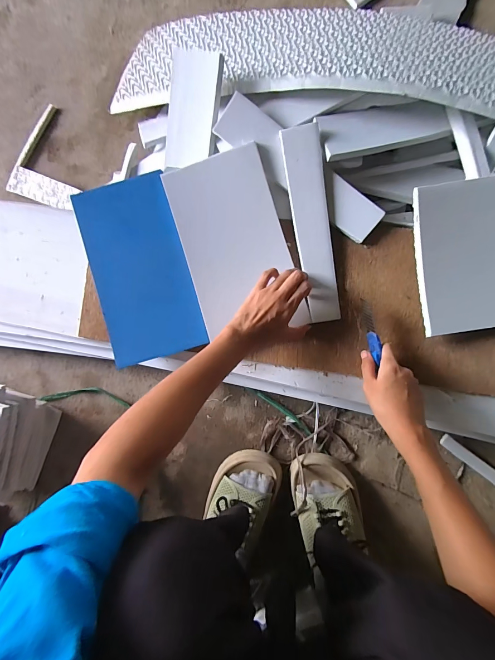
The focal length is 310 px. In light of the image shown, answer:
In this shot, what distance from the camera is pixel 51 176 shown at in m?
0.655

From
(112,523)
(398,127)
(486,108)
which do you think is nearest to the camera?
(112,523)

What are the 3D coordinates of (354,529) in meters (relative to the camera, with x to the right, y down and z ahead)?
(0.158, 0.296, 0.460)

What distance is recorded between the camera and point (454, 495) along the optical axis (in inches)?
12.02

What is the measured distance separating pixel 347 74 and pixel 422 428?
0.476m

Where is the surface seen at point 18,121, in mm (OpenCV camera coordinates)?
(-503, -458, 684)

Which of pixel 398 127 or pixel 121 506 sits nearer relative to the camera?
pixel 121 506

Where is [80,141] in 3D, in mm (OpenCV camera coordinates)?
(-356, -401, 663)

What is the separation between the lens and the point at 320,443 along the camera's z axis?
1.732ft

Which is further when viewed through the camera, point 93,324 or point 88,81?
point 88,81

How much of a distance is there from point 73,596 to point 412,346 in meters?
0.453

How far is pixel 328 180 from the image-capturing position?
461 mm

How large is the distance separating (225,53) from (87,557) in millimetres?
686

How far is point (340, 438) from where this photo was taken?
531 mm

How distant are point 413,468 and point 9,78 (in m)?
1.082

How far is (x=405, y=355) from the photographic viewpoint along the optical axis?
0.454 m

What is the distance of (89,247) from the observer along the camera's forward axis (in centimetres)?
49.1

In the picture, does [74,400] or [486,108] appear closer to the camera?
[486,108]

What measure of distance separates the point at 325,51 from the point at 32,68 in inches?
26.73

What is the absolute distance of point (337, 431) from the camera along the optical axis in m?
0.533

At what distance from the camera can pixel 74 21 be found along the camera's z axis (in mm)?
699

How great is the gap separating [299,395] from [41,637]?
392 millimetres

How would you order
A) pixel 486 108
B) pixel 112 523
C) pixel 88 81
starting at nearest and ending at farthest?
pixel 112 523 → pixel 486 108 → pixel 88 81
